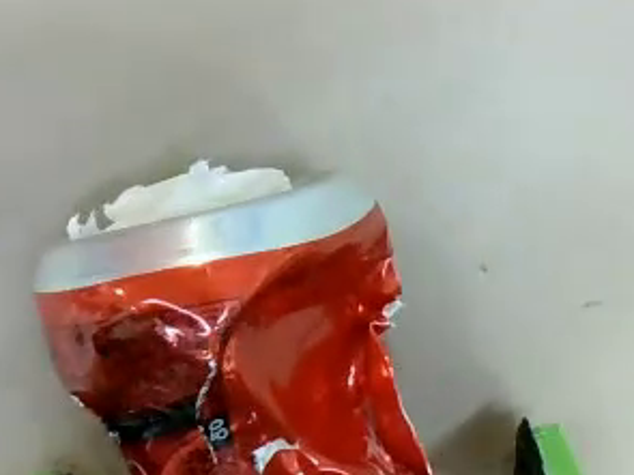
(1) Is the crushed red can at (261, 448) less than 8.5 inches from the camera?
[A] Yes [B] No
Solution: A
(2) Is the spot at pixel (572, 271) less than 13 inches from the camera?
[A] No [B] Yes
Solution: B
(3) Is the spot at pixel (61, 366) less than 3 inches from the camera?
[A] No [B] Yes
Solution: A
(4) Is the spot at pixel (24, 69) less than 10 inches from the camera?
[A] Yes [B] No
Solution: A
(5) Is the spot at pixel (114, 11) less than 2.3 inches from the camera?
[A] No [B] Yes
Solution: A
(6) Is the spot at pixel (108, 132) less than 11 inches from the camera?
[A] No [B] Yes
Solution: B
